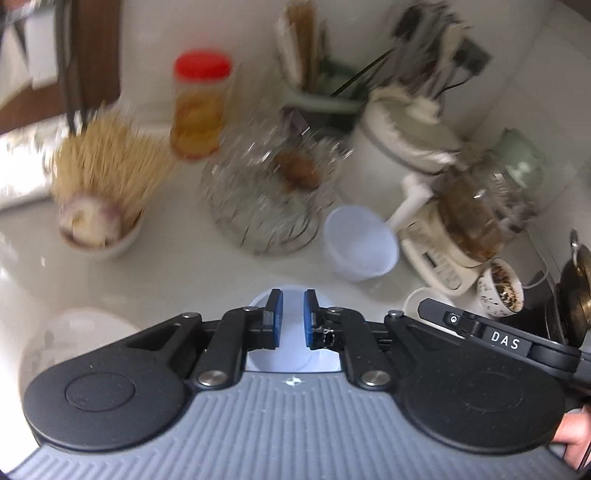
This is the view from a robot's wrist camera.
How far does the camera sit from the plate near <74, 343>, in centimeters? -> About 20.4cm.
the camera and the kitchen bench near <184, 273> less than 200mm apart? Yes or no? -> No.
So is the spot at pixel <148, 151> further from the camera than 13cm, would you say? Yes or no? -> Yes.
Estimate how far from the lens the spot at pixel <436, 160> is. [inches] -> About 14.2in.
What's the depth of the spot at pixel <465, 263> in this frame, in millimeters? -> About 427mm.
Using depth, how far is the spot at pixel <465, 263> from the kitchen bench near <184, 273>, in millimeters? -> About 455mm.
